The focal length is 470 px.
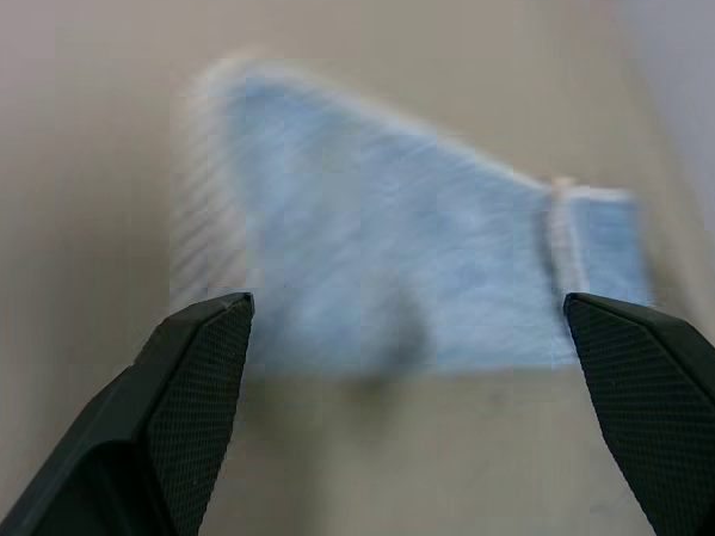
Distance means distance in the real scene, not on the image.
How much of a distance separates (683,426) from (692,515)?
0.038 feet

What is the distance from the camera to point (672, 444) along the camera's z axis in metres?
0.067

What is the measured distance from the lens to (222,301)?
3.64 inches

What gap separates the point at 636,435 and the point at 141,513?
0.249 feet

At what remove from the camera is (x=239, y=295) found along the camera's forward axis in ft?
0.326

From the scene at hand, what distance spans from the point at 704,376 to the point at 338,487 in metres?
0.110

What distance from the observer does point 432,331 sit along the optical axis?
0.633 ft

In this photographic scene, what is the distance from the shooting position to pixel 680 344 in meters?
0.070

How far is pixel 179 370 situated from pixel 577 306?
7.8 centimetres

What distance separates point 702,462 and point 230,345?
7.6 cm

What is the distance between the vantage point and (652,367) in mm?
72

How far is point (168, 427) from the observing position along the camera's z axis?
6.3 cm

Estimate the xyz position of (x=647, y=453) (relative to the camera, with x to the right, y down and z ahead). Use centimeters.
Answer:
(4.6, 2.9, 7.3)

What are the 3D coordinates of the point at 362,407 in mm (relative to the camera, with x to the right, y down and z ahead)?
(2, 48, 161)

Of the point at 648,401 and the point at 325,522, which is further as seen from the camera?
the point at 325,522

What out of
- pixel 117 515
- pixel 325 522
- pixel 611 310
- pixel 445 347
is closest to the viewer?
pixel 117 515

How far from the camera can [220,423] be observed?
8.2 centimetres

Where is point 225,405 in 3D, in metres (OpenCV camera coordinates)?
(-0.024, 0.025, 0.084)

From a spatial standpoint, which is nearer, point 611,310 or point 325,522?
point 611,310

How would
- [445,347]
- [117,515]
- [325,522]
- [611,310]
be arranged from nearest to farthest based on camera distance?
1. [117,515]
2. [611,310]
3. [325,522]
4. [445,347]

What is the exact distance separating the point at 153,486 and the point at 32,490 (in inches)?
0.52

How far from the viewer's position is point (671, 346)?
6.9 cm
